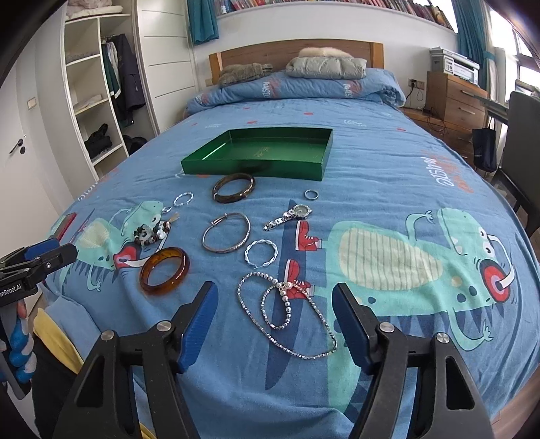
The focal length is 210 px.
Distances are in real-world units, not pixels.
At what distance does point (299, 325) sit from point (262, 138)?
497 mm

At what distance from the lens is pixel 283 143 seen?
48.3 cm

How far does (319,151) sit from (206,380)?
45.0 centimetres

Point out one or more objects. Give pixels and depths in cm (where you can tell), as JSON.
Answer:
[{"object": "wristwatch", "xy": [290, 216], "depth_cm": 27.9}, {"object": "plain ring", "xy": [311, 194]}, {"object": "wooden dresser", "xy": [456, 101]}, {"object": "smaller bead bracelet", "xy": [276, 308]}]

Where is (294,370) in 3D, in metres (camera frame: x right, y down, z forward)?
(0.017, 0.125, 0.154)

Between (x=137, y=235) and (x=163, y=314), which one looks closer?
(x=163, y=314)

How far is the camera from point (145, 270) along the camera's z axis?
0.24 meters

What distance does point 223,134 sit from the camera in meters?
0.54

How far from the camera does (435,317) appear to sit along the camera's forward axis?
0.497ft

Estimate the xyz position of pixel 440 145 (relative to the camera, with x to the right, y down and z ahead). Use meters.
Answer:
(0.565, -0.290, 0.499)

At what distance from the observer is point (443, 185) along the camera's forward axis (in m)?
0.30

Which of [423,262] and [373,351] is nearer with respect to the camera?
[373,351]

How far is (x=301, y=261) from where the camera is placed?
231 millimetres

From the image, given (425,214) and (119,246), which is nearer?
(425,214)

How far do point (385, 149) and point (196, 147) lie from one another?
1.787 ft

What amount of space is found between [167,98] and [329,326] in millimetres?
1933

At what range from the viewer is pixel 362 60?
973 mm

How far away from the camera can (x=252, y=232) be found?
271mm
